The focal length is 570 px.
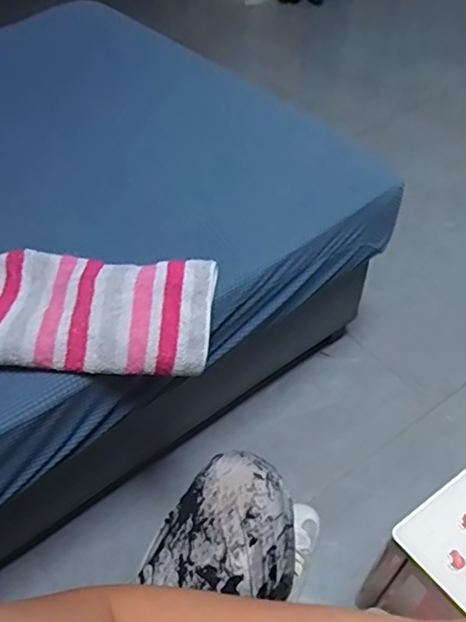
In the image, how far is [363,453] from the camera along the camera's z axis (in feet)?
3.599

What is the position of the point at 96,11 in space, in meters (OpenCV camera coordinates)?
(-0.297, -0.634, 1.303)

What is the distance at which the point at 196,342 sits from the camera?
2.470ft

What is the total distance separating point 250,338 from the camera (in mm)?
934

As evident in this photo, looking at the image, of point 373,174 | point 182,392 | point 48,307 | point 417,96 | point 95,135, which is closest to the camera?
point 48,307

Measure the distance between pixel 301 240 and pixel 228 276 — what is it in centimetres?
14.3

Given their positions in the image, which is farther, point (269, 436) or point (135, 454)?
point (269, 436)

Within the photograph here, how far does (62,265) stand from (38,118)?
20.48 inches

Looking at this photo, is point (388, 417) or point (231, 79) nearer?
point (388, 417)

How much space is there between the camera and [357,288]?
1148 millimetres

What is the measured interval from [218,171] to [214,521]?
996 millimetres

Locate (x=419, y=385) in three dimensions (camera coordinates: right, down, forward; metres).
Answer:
(0.390, 0.162, 1.218)

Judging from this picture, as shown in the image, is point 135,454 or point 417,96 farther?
point 417,96

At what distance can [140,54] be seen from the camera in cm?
130.5

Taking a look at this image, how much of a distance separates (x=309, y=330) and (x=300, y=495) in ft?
1.043

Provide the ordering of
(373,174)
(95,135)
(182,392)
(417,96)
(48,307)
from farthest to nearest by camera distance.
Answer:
(417,96)
(95,135)
(373,174)
(182,392)
(48,307)

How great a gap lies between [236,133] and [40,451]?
0.887 m

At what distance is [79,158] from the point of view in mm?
1240

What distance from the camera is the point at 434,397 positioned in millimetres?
1194

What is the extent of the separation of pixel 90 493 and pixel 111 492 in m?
0.084

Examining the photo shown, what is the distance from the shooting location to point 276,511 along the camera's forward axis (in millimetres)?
560

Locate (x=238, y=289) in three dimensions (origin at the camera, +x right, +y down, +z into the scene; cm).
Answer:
(0.6, -2.7, 84.1)

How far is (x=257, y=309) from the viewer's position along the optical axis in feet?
2.955
